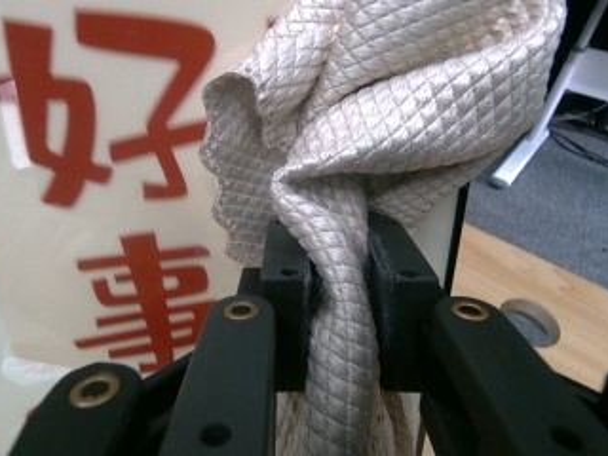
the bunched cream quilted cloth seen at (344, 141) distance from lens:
3.1 inches.
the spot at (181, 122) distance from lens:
3.7 inches.
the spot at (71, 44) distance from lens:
3.3 inches.
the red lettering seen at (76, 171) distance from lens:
3.8 inches.
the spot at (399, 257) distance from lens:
3.2 inches.
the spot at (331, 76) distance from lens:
3.1 inches.
